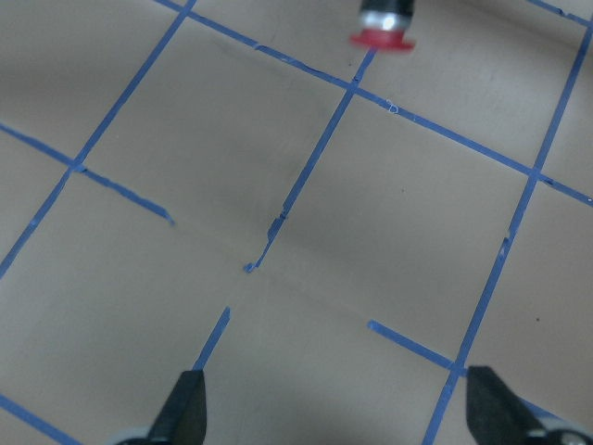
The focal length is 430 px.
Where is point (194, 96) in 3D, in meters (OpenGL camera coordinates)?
(-0.127, 0.155, -0.522)

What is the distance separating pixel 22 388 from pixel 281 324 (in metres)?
0.27

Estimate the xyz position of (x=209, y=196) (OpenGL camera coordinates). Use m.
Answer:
(-0.102, 0.032, -0.490)

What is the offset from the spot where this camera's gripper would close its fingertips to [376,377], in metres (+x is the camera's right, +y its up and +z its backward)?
(0.068, -0.101, -0.284)

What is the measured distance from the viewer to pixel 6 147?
498 millimetres

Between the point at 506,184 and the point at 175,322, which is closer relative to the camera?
the point at 175,322

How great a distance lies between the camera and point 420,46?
55.0 cm

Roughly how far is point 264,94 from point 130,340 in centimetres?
32.0

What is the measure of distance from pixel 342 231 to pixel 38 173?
1.160 feet

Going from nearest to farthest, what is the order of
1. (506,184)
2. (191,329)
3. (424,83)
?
(191,329)
(506,184)
(424,83)

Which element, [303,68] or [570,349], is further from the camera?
[303,68]

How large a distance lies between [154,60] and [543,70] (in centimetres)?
49.1

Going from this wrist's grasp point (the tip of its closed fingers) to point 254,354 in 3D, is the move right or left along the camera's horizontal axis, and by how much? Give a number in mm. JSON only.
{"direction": "left", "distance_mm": 59}

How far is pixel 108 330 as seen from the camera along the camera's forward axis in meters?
0.45

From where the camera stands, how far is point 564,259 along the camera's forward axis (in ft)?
1.58

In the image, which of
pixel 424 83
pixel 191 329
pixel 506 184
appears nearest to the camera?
pixel 191 329

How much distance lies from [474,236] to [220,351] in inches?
12.07

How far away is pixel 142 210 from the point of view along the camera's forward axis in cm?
48.3

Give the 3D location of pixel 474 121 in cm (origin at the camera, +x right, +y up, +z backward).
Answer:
(21.5, 12.5, -52.4)

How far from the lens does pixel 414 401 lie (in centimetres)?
43.9

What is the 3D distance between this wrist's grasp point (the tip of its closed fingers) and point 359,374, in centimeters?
30.5

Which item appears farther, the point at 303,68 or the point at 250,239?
the point at 303,68

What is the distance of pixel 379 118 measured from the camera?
1.713 feet

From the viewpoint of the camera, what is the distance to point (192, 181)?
49.4 cm

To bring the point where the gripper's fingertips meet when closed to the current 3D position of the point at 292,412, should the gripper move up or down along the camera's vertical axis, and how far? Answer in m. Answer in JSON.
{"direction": "down", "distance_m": 0.132}

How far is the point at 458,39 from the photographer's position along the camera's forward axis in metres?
0.56

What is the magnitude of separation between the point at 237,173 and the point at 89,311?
218 millimetres
